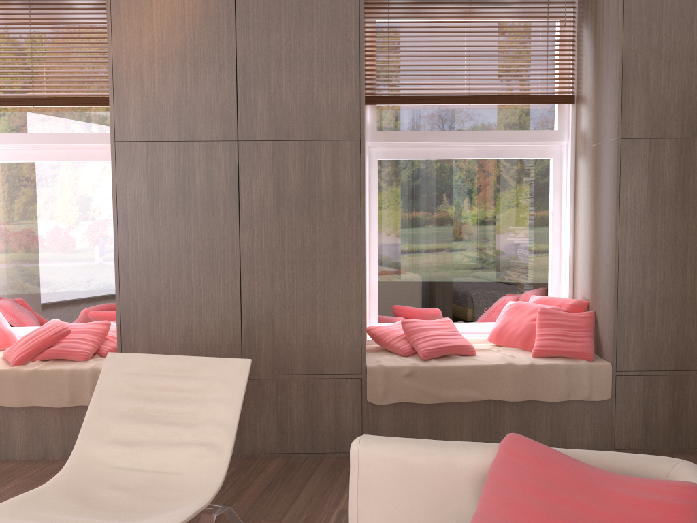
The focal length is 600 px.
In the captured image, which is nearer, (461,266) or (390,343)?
(390,343)

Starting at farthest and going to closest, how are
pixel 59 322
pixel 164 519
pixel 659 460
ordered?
pixel 59 322
pixel 164 519
pixel 659 460

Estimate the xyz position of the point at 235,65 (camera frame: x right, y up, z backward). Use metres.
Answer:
(-0.62, 1.08, -3.32)

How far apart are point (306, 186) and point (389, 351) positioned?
45.1 inches

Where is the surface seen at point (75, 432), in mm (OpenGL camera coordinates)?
(-1554, -976, -3441)

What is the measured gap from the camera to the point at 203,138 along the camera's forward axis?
11.0 feet

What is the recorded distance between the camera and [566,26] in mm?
3892

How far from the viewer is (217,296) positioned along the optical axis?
11.2 feet

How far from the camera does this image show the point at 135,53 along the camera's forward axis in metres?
3.31

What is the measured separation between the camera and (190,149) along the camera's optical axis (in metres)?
3.35

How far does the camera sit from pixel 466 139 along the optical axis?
3.99 m

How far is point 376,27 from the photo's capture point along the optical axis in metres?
3.88

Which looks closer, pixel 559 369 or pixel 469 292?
pixel 559 369

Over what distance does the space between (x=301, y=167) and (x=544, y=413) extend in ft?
6.46

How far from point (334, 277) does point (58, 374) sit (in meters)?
1.65

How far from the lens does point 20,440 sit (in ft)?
11.3

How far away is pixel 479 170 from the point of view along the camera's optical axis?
13.4ft

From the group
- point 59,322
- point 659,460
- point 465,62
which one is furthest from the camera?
point 465,62

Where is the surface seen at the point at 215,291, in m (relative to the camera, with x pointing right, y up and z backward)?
(-0.75, -0.17, -3.40)

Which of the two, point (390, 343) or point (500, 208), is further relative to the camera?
point (500, 208)

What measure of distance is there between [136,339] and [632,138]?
301cm

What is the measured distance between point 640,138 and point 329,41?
5.98 feet

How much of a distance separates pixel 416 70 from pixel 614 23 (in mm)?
1176
